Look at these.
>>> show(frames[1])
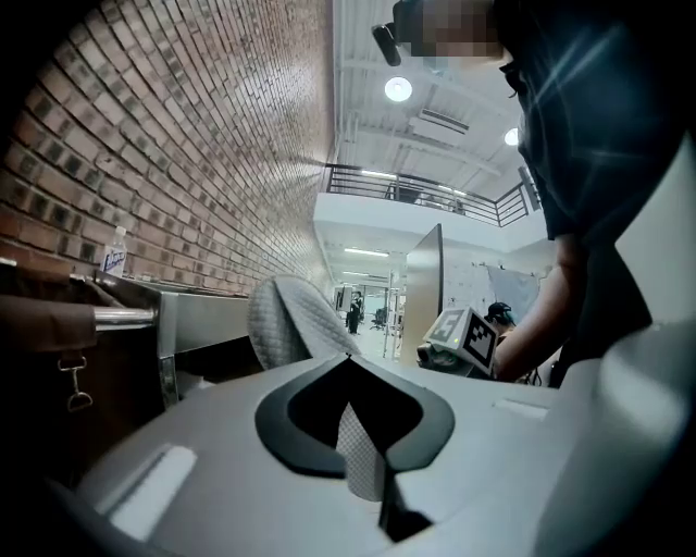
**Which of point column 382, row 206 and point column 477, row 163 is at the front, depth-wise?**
Point column 382, row 206.

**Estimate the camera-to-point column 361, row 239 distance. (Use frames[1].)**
About 3.54 m.

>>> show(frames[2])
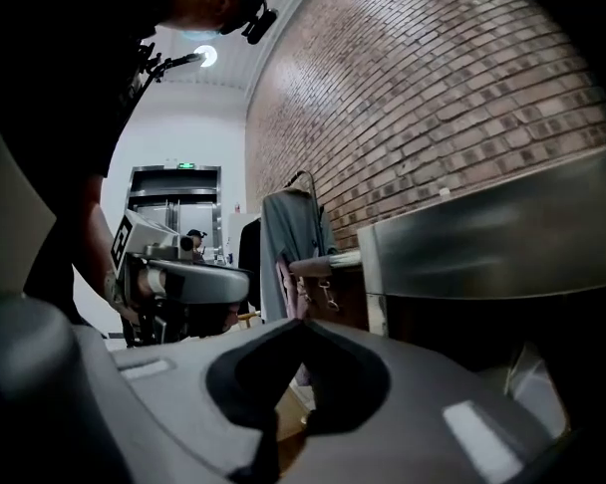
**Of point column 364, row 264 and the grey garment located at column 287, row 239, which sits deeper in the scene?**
The grey garment located at column 287, row 239.

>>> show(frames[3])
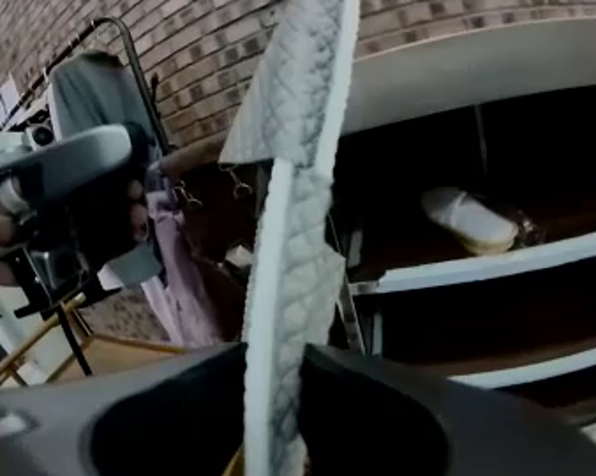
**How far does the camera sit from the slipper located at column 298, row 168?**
About 0.09 m.

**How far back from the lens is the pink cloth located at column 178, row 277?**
About 0.61 m.

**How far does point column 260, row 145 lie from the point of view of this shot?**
About 0.10 m.

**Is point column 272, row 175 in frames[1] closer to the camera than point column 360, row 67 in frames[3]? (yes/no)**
No.

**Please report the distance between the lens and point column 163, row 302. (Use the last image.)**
About 0.73 m.

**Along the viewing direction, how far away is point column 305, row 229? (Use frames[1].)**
About 2.43 m.

